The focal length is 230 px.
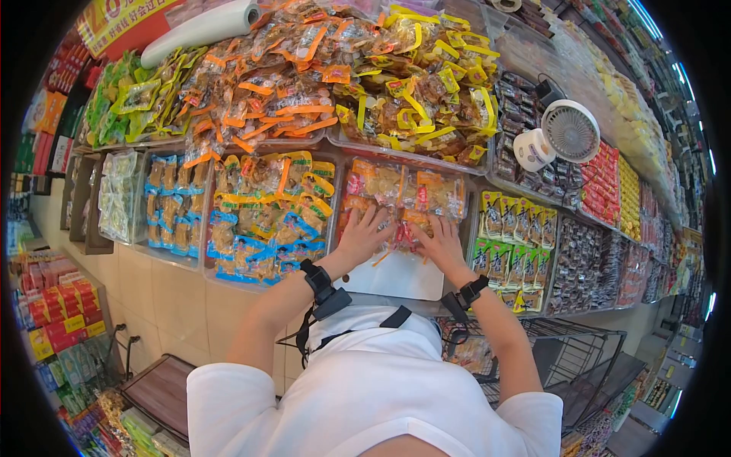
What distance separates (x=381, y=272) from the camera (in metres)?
0.55

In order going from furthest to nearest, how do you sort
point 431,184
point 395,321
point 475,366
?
point 475,366 > point 431,184 > point 395,321

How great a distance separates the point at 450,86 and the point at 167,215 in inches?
28.61

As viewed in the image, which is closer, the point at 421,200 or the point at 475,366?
the point at 421,200

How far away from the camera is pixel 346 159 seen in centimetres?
45.9

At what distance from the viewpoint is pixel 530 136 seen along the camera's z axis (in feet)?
1.00

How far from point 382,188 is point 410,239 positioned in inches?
4.98

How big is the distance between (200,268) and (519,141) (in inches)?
28.10

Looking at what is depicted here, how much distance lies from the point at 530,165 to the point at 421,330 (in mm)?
360

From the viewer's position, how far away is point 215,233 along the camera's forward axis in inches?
17.91

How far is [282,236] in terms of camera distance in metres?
0.46

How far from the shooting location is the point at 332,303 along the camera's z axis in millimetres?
377

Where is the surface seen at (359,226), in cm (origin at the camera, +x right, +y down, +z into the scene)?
(-0.8, -1.4, 45.6)

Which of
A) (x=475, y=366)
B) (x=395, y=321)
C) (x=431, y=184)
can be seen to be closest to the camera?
(x=395, y=321)

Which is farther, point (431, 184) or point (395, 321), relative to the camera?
point (431, 184)

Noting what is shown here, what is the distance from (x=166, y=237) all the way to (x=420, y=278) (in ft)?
2.31

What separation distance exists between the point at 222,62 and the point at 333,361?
0.53 metres

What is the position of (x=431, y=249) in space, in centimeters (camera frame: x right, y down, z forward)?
(13.8, 3.3, 46.1)

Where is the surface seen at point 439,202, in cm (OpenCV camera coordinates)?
(15.5, -6.3, 45.7)

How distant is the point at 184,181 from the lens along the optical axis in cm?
46.7

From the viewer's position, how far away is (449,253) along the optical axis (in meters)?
0.45

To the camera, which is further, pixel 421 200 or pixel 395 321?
pixel 421 200

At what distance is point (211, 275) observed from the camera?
0.45 metres
